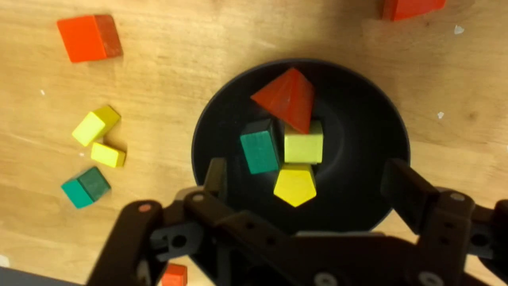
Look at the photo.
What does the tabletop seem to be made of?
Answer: The tabletop seems to be made of wood.
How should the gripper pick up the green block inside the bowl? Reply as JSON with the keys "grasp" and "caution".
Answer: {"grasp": "close the fingers on two opposite sides of the block", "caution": "avoid knocking the neighbouring blocks or the bowl"}
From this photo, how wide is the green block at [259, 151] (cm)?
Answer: approx. 3.0 cm
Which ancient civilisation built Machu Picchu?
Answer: The Inca
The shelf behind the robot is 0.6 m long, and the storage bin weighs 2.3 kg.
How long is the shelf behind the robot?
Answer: The shelf behind the robot is 0.6 m long.
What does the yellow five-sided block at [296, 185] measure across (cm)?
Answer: approx. 3.5 cm
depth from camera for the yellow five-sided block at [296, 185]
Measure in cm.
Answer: approx. 26.2 cm
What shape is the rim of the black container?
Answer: Round, like a circle
